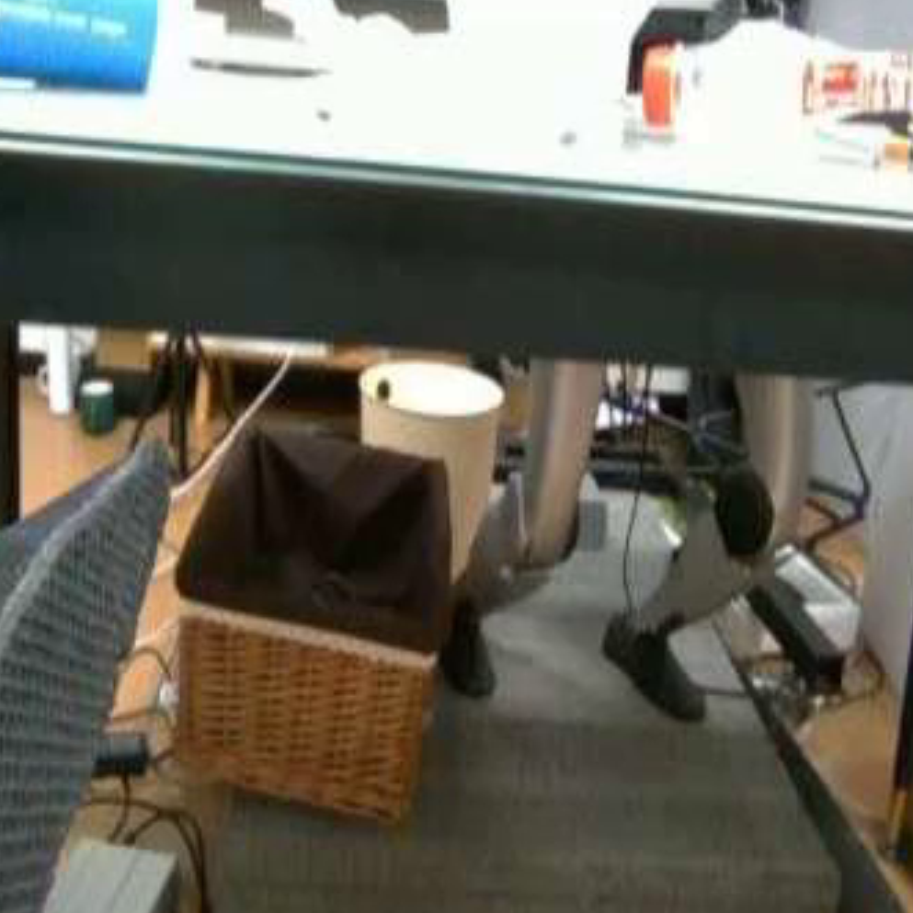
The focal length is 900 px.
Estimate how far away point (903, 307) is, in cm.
29.5
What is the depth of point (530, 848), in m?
1.096
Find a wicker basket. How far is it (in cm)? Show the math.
Pixel: (291, 713)
Edges: (178, 685), (420, 741)
Size in pixels = √((420 - 178)² + (741 - 685)²) = 248 px
Physical size ≈ 29.3 cm
Distance from the camera = focal length × physical size / size in pixels = 900 × 29.3 / 248 = 106.3 cm
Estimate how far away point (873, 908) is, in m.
1.140
